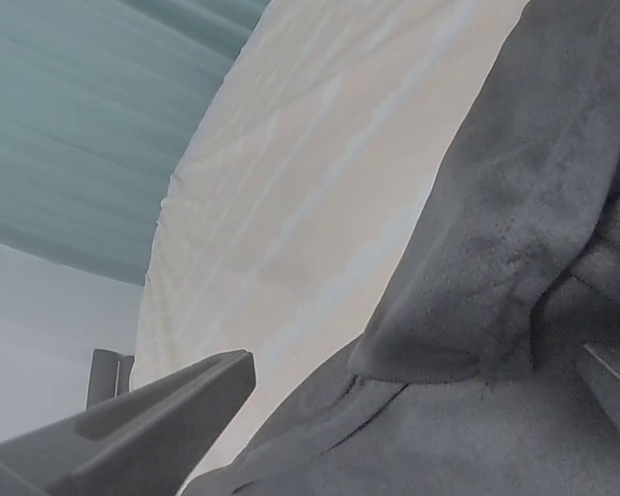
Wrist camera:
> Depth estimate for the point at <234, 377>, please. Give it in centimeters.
9.8
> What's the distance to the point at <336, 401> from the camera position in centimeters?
15.2
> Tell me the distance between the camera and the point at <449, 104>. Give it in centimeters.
15.0
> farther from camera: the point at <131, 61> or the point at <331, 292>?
point at <131, 61>
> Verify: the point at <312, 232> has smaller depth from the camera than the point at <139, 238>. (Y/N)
Y
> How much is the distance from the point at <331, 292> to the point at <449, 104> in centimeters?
11.7
